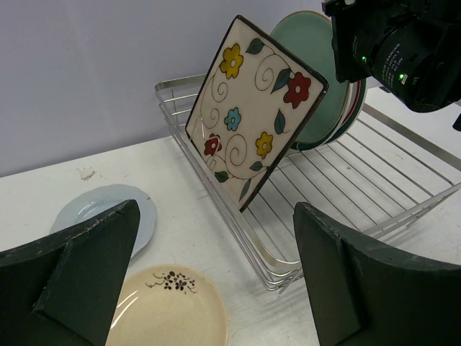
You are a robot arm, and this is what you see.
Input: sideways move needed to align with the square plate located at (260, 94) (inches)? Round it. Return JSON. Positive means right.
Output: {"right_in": 2}
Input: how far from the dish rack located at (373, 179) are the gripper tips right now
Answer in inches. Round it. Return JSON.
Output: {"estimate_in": 17}
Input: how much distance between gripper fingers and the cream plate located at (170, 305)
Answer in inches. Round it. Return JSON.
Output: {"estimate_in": 10}
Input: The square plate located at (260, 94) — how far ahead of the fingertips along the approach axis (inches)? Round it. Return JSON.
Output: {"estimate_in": 9}
